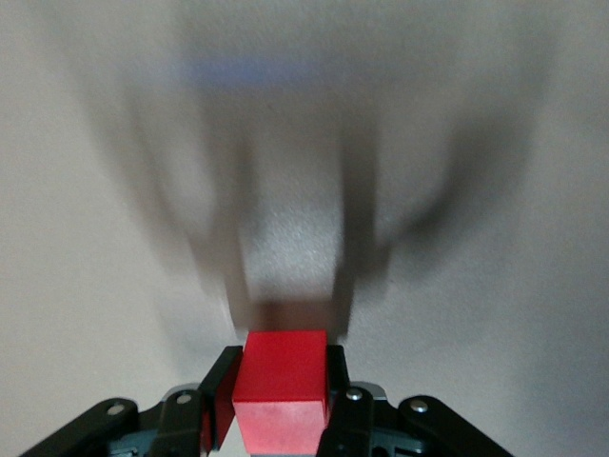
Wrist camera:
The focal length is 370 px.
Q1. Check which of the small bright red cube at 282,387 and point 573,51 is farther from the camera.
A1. Looking at the small bright red cube at 282,387 and point 573,51, the one further back is the small bright red cube at 282,387.

